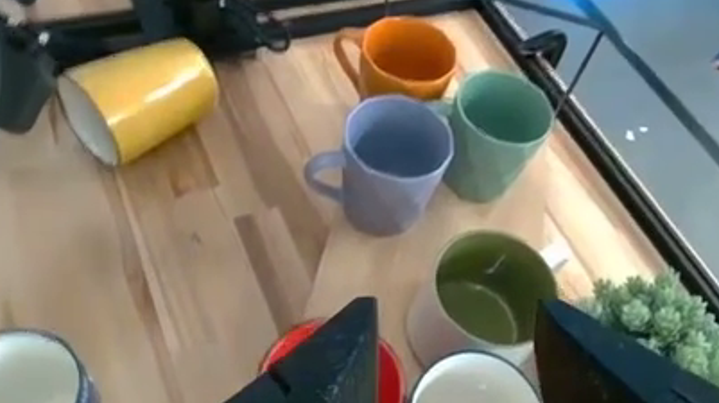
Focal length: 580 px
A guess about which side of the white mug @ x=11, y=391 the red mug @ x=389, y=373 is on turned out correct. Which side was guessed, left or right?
right

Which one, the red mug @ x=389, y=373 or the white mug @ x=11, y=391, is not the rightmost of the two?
the white mug

